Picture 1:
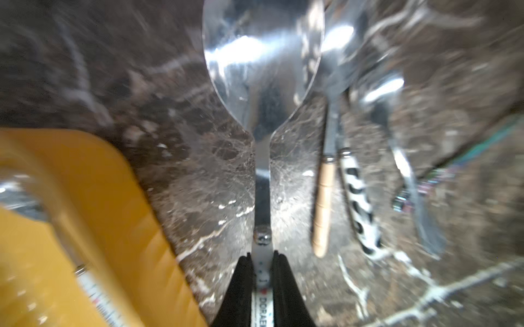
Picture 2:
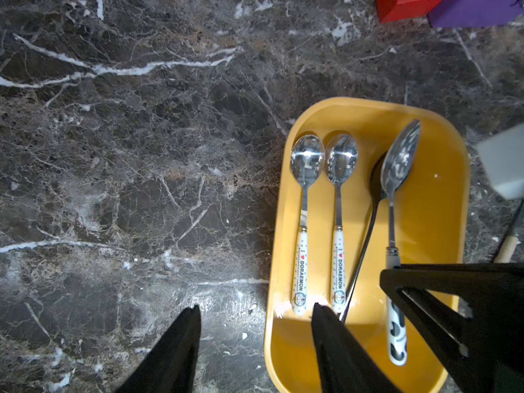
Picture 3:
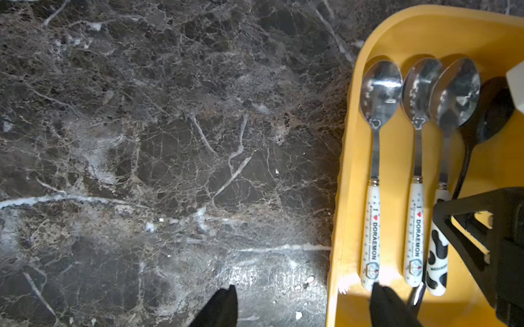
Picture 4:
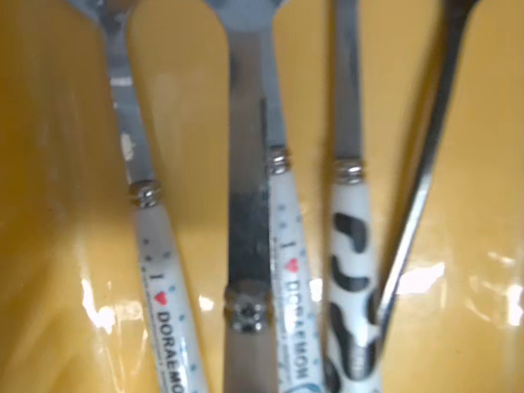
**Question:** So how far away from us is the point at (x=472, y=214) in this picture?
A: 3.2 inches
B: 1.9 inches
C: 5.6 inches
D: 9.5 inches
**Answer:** C

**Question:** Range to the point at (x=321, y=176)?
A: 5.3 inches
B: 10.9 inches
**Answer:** A

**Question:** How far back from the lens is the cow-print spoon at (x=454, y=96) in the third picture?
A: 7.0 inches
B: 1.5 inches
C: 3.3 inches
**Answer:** A

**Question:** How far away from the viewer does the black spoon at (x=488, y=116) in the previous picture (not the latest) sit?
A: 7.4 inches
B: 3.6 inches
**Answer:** A

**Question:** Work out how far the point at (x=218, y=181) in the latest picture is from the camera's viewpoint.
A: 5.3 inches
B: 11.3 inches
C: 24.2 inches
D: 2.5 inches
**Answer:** A

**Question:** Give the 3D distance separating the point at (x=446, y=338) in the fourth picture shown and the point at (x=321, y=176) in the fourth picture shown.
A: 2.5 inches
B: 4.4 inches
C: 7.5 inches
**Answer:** A

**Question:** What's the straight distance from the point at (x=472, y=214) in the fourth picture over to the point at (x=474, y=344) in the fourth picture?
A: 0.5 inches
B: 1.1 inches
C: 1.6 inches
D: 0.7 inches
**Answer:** C

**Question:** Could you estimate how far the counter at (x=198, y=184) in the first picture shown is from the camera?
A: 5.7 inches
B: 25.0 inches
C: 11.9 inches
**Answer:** A

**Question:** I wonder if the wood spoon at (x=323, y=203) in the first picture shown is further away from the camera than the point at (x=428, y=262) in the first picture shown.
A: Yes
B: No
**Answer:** B

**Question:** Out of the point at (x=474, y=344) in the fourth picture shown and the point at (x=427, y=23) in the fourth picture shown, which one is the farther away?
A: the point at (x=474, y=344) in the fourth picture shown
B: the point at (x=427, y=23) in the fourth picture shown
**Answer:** A

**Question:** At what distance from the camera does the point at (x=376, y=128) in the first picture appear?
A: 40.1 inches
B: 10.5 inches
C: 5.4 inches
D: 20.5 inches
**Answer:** C

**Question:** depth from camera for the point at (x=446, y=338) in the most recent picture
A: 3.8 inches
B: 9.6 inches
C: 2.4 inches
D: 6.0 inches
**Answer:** D

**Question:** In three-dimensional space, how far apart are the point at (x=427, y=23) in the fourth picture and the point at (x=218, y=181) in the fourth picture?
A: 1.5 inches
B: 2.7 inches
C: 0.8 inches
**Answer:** B

